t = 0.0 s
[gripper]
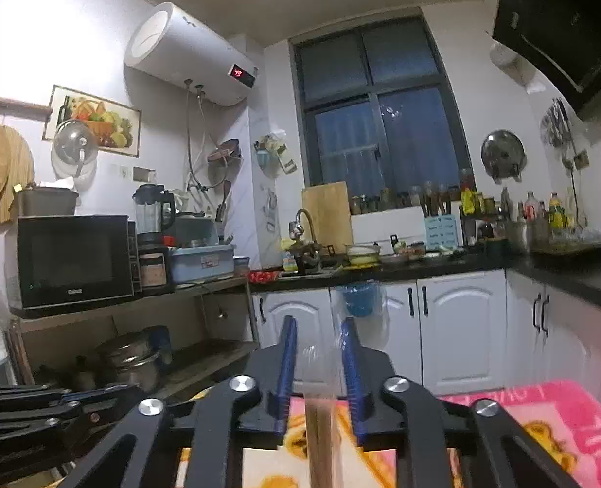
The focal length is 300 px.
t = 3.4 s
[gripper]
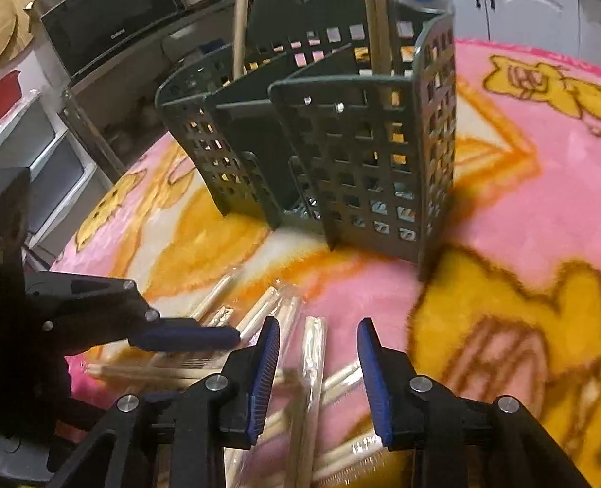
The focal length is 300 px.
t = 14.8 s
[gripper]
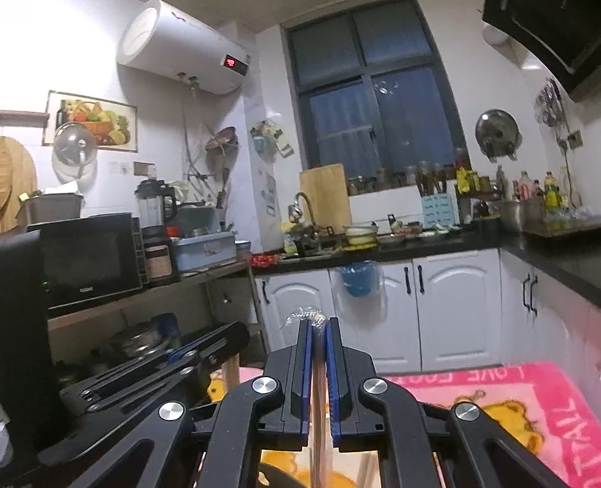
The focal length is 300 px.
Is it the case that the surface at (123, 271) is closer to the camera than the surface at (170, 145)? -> yep
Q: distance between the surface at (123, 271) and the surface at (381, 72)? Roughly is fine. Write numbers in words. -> seven feet
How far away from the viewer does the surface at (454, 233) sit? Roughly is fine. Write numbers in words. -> five feet
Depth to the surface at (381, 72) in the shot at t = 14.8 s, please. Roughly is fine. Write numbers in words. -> six feet
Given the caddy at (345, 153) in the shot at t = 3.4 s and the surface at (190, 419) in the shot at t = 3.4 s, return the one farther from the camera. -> the caddy at (345, 153) in the shot at t = 3.4 s
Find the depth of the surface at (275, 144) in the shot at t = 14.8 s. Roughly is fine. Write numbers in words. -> seven feet
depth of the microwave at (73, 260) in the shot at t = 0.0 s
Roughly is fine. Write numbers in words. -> two feet
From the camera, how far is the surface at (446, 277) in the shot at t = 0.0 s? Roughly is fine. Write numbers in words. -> four feet
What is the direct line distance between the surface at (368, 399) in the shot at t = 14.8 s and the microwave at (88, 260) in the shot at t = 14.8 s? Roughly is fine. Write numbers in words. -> three feet
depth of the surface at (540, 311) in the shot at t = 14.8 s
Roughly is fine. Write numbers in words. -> two feet
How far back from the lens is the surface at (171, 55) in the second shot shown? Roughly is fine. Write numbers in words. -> four feet
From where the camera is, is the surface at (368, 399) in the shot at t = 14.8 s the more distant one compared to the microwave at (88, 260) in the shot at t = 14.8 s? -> nope
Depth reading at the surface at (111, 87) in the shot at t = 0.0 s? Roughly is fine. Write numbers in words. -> four feet
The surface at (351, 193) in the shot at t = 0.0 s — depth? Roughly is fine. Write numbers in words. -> seven feet
